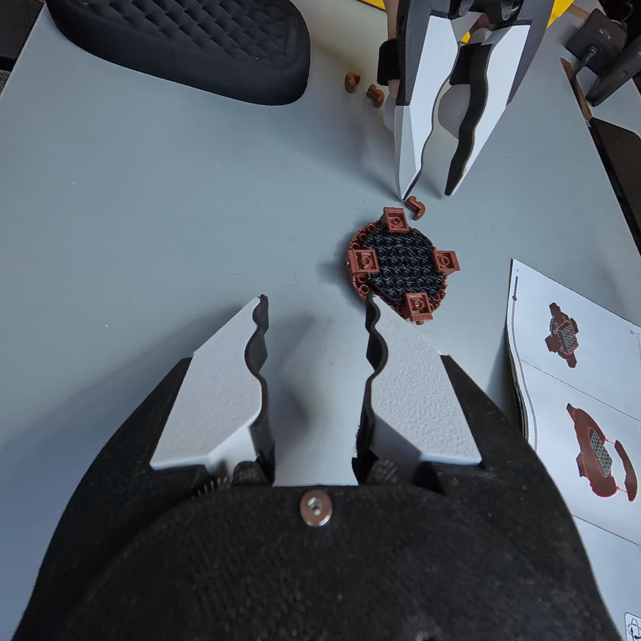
Prompt: quick q: point column 382, row 338 under 190 mm from the cam? Return a boolean.
Response: True

Prompt: Compared with point column 167, row 188, is point column 308, row 524 farther from the camera? Return a boolean.
Response: False

Prompt: In this image, which is closer: point column 157, row 51 or point column 600, row 149?
Response: Comparing how far point column 157, row 51 and point column 600, row 149 are from the camera, the nearer is point column 157, row 51.

Prompt: How far into the scene is point column 70, row 13, counting from the camera?
Response: Point column 70, row 13 lies at roughly 177 mm from the camera.

Prompt: distance from camera to point column 252, row 263?
Response: The picture puts point column 252, row 263 at a depth of 178 mm.

Prompt: Not the pixel distance, the real one: how far is point column 70, row 13 from point column 167, row 188?
Response: In the real scene, point column 70, row 13 and point column 167, row 188 are separated by 131 mm, point to point.

